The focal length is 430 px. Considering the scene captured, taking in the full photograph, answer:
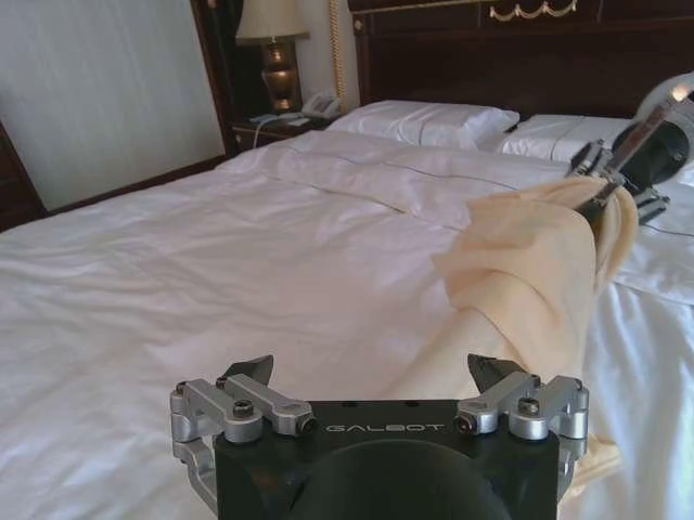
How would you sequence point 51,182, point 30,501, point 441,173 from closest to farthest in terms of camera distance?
point 30,501 → point 441,173 → point 51,182

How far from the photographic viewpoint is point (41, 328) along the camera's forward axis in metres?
0.868

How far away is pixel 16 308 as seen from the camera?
3.111ft

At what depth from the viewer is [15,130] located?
2.787 meters

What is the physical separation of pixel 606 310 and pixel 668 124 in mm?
440

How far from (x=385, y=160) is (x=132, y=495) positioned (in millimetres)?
1181

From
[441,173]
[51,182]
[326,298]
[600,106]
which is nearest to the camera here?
[326,298]

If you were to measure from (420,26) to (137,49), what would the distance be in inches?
89.12

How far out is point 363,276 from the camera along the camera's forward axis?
3.097 ft

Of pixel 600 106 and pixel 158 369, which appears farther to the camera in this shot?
pixel 600 106

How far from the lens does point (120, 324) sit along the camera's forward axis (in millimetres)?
855

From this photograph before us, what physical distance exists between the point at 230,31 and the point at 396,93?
181.3 centimetres

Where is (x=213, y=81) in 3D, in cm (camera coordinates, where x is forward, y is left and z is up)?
(354.6, 113.6, 153.7)

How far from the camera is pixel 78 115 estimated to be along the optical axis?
3.014m

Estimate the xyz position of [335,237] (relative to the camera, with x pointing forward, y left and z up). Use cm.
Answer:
(110.4, 3.5, 7.2)

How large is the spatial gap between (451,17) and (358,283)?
5.279 ft

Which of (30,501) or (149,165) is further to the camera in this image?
(149,165)

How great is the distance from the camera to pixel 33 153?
289.1 centimetres

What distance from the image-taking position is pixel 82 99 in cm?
300.1

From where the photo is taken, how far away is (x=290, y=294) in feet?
2.985

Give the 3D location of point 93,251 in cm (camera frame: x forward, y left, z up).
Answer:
(116.4, 70.1, 3.8)

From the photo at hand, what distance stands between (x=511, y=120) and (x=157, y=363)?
5.828 ft

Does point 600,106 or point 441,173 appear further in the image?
point 600,106
